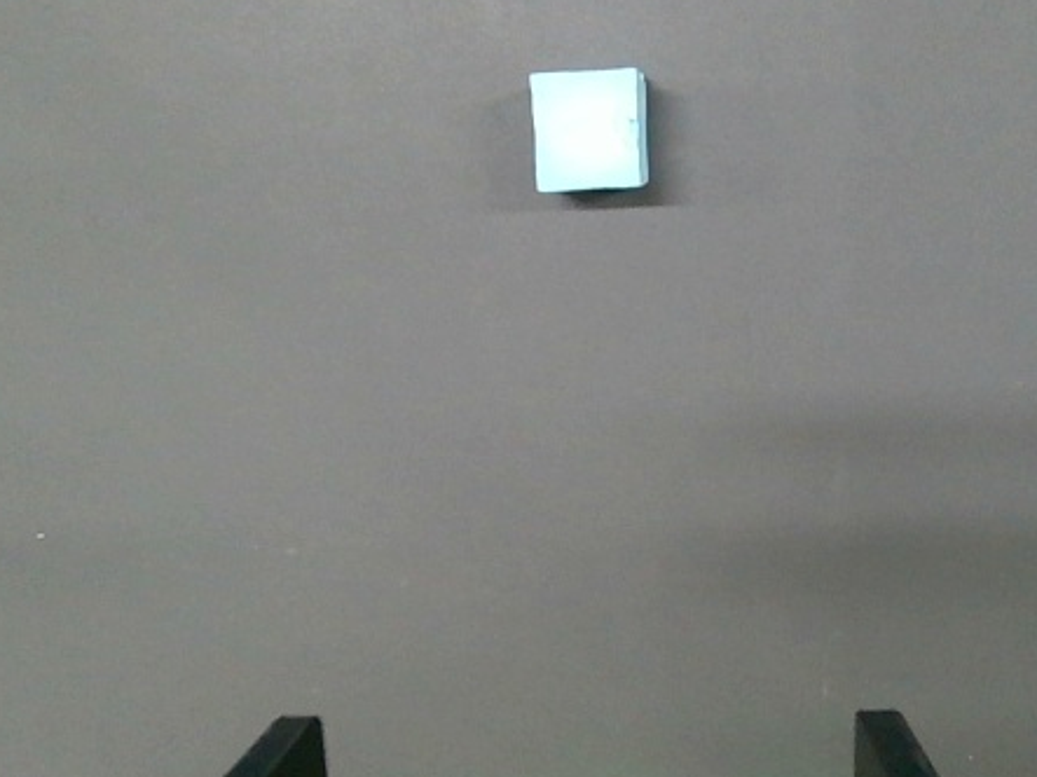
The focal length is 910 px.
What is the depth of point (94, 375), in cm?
61.0
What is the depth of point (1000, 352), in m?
0.56
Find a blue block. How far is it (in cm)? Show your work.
Position in the image: (588, 113)
Edges: (586, 70), (592, 187)
Size in pixels = sqrt((592 - 586)^2 + (187 - 70)^2) = 117 px
Real size: about 5.9 cm
Distance = focal length * real size / size in pixels = 910 * 5.9 / 117 = 45.9 cm
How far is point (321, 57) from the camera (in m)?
0.54
